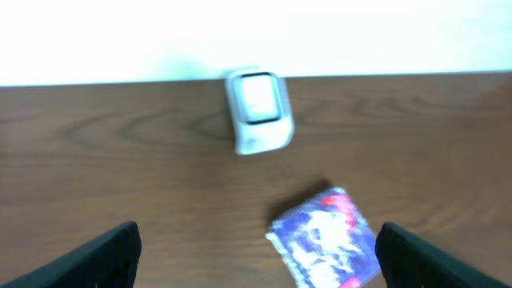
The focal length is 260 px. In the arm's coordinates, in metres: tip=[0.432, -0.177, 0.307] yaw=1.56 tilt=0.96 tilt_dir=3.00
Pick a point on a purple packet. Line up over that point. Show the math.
Purple packet: pixel (321, 236)
Going straight down, the gripper lands at: (214, 270)
Gap right in the image ≈ 0.138 m
Gap up in the image ≈ 0.042 m
Image right, in the arm's axes = (cos(yaw), sin(yaw)) = (cos(1.56), sin(1.56)) = (0.011, 1.000)
Image up, in the arm's axes = (-sin(yaw), cos(yaw)) = (-1.000, 0.011)
Move = gap right · image right + gap up · image up = 0.138 · (0.011, 1.000) + 0.042 · (-1.000, 0.011) = (-0.040, 0.138) m
Goal = tip + move = (0.432, -0.177) + (-0.040, 0.138) = (0.392, -0.039) m
Length of the move = √((-0.040)² + 0.138²) = 0.144 m
Lined up to begin with (within 0.02 m)? 0.144 ≥ 0.02, so no
